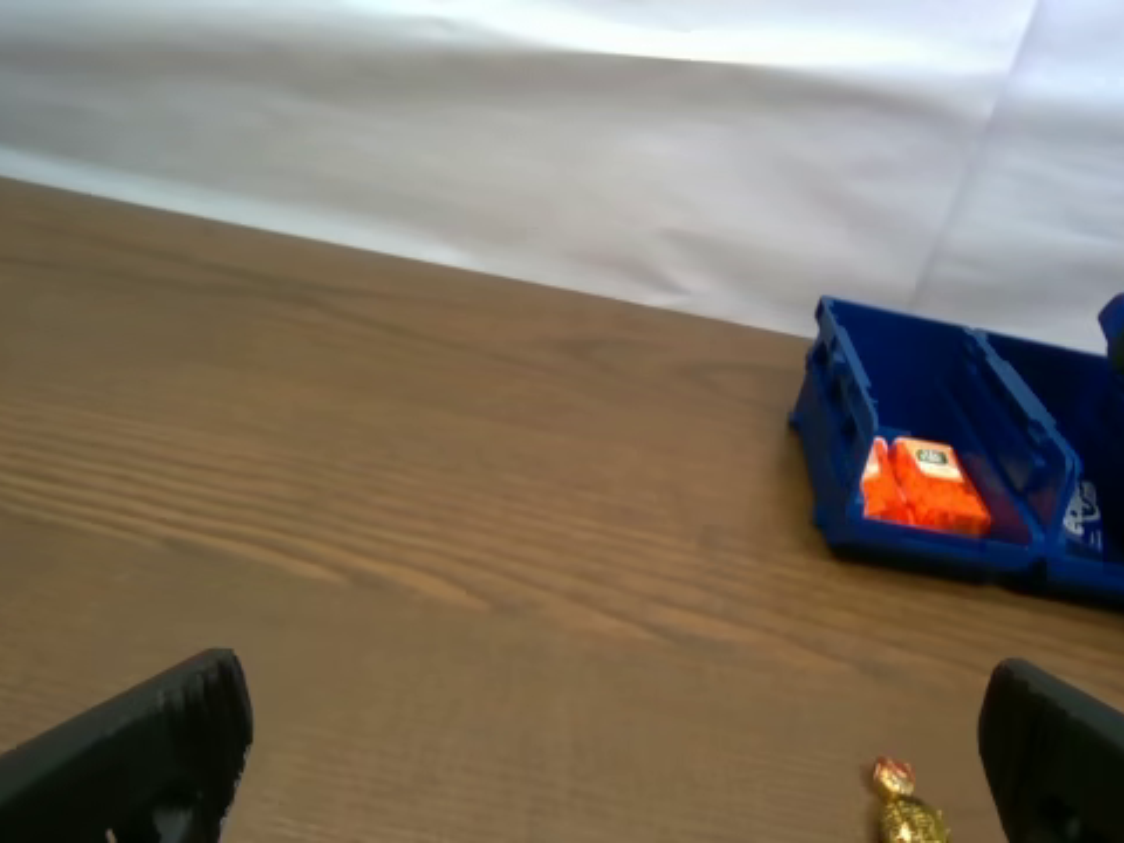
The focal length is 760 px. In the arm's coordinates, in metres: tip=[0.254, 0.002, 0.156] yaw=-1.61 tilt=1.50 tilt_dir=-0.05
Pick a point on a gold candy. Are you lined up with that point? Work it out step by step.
Gold candy: pixel (905, 806)
Spot straight below the gripper: below the picture
Gap right in the picture ≈ 0.135 m
Gap up in the picture ≈ 0.104 m
Picture right, in the arm's axes = (cos(yaw), sin(yaw)) = (cos(-1.61), sin(-1.61)) = (-0.039, -0.999)
Picture up, in the arm's axes = (-sin(yaw), cos(yaw)) = (0.999, -0.039)
Move = gap right × picture right + gap up × picture up = 0.135 × (-0.039, -0.999) + 0.104 × (0.999, -0.039) = (0.099, -0.139) m
Goal = tip + move = (0.254, 0.002) + (0.099, -0.139) = (0.353, -0.137) m
Distance to move = √(0.099² + (-0.139)²) = 0.171 m
Lined up (within 0.02 m)? 0.171 ≥ 0.02, so no
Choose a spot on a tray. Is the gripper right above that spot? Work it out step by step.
Tray: pixel (837, 446)
Spot straight below the gripper: below the picture
Gap right in the picture ≈ 0.131 m
Gap up in the picture ≈ 0.279 m
Picture right, in the arm's axes = (cos(yaw), sin(yaw)) = (cos(-1.61), sin(-1.61)) = (-0.039, -0.999)
Picture up, in the arm's axes = (-sin(yaw), cos(yaw)) = (0.999, -0.039)
Move = gap right × picture right + gap up × picture up = 0.131 × (-0.039, -0.999) + 0.279 × (0.999, -0.039) = (0.274, -0.142) m
Goal = tip + move = (0.254, 0.002) + (0.274, -0.142) = (0.528, -0.140) m
Distance to move = √(0.274² + (-0.142)²) = 0.309 m
Lined up (within 0.02 m)? 0.309 ≥ 0.02, so no
